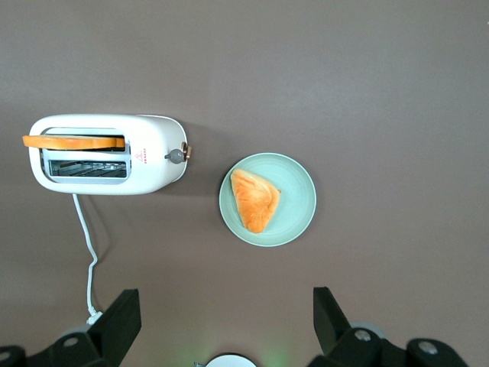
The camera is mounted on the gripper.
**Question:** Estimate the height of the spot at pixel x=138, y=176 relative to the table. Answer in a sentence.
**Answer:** Its height is 16cm.

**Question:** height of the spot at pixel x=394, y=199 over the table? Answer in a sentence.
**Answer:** Its height is 0cm.

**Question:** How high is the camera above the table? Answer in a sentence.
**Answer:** The camera is at 62cm.

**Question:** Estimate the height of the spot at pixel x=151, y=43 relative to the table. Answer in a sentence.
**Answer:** Its height is 0cm.

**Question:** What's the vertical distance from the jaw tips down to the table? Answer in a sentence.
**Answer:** The tips are 48cm up.

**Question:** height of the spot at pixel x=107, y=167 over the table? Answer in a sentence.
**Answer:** It's 13cm up.

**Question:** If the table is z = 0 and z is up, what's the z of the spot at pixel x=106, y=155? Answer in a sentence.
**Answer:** Its height is 16cm.

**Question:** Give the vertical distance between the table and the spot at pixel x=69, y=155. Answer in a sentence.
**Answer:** Its height is 16cm.

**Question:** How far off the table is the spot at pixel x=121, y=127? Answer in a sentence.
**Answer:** It's 16cm up.

